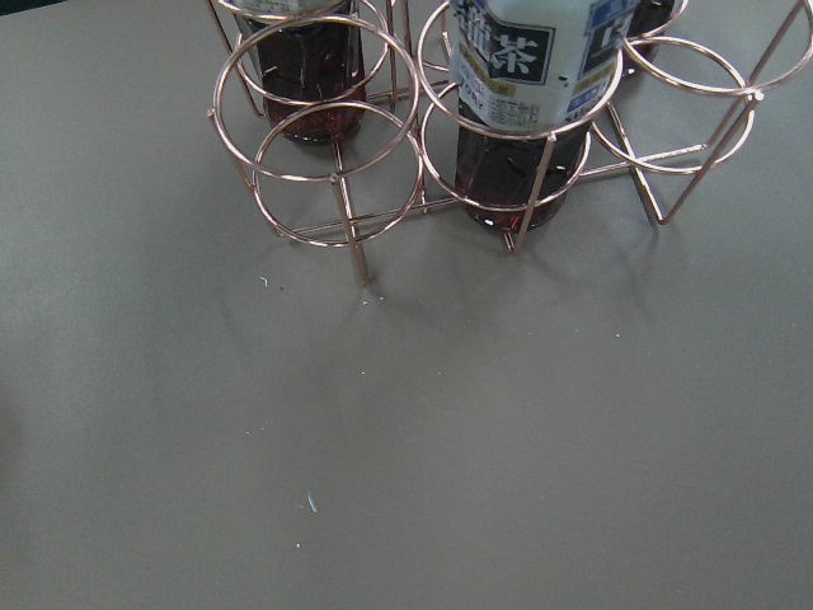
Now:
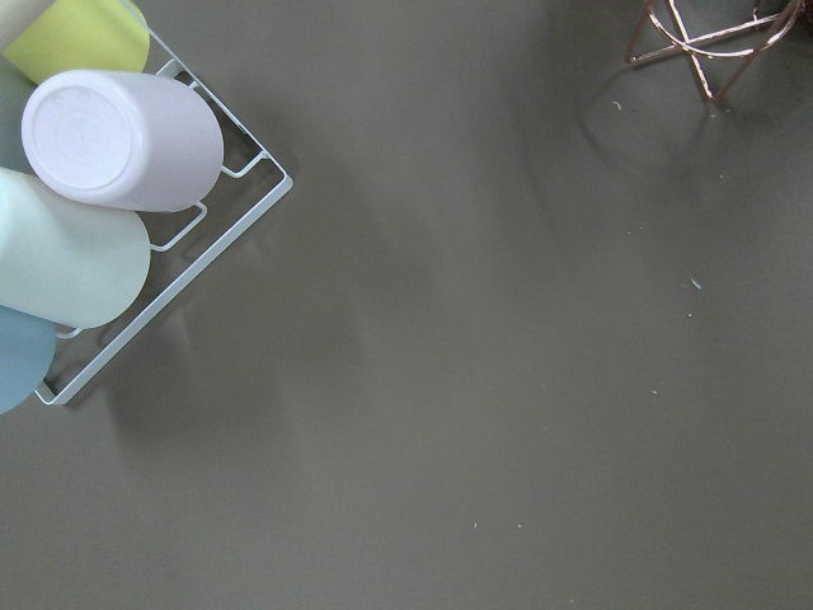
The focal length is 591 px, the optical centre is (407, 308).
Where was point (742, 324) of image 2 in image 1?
[358, 562]
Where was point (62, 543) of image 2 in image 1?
out of view
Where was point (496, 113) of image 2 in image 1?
[132, 278]
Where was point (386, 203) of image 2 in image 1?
out of view
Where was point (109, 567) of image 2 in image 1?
out of view
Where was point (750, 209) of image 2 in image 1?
[389, 413]
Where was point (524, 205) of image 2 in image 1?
[136, 387]
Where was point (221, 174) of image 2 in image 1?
out of view
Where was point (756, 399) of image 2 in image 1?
out of view
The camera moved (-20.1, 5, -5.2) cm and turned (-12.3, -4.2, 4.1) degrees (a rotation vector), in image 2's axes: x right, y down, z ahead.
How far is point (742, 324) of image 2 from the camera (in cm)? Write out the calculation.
In image 1: (358, 562)
Lens distortion: small
With the camera's turn undone = (358, 562) rotated by (12.3, 4.2, -4.1) degrees = (416, 423)
Parallax in x = 416 - 742 = -326 px
Pixels from centre = 416 - 407 = 9 px
Depth = (focal length * move right - pixels from centre * move ahead) / parallax = (591 * (-20.1) - 9 * (-5.2)) / (-326) = (-11879.1 - (-46.8)) / (-326) = -11832.3 / (-326) = 36.3 cm
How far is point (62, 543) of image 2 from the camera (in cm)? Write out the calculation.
In image 1: out of view, so can't triangulate
Depth ~ 39.9 cm
